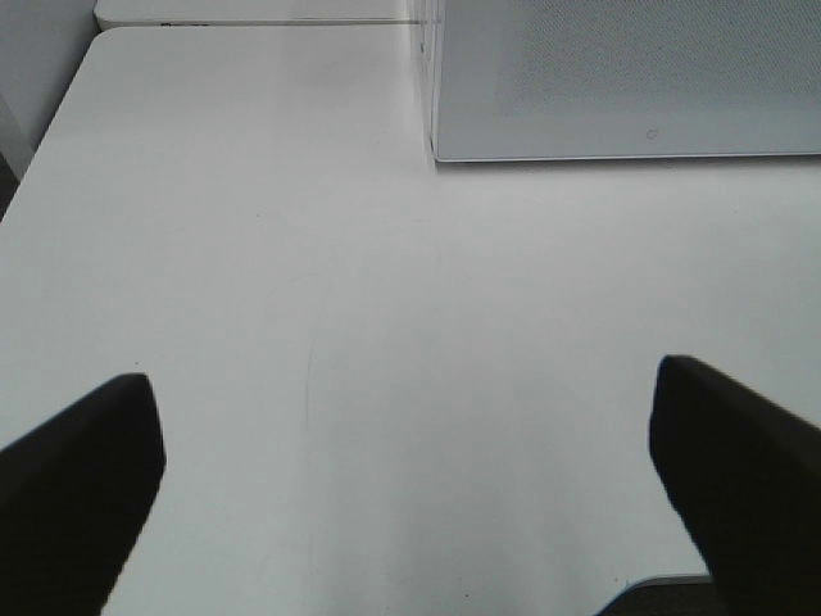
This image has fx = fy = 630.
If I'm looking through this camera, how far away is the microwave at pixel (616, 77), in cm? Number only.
47.6
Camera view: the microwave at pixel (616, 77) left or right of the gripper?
right
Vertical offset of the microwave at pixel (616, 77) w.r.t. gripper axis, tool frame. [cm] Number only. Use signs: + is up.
+4.5
